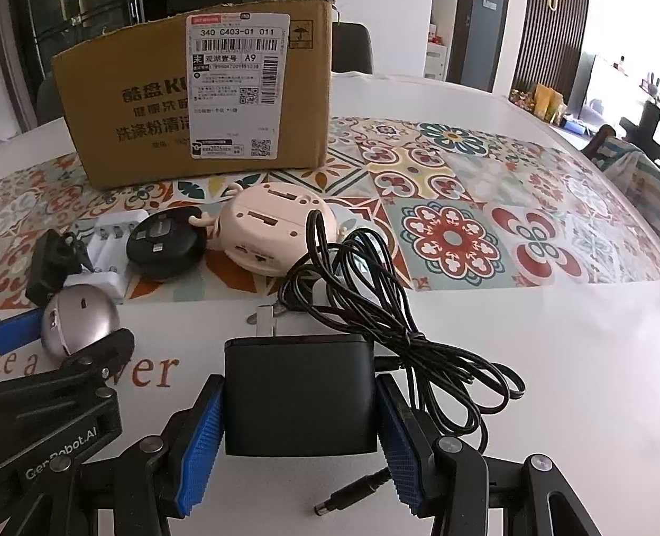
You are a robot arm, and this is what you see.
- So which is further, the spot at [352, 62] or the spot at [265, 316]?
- the spot at [352, 62]
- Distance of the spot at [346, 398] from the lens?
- 3.9in
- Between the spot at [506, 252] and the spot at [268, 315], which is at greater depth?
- the spot at [506, 252]
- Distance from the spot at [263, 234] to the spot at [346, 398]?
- 4.0in
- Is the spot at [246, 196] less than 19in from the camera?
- yep
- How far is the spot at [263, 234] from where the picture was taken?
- 6.7in
